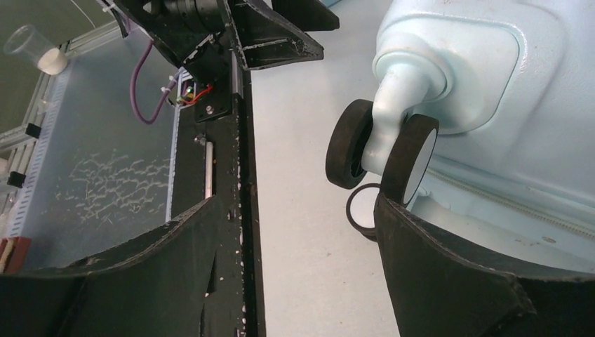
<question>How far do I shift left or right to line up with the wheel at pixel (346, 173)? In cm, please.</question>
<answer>2.8 centimetres to the right, approximately.</answer>
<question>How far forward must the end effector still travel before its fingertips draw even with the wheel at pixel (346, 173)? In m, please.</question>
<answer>Looks like 0.025 metres.</answer>
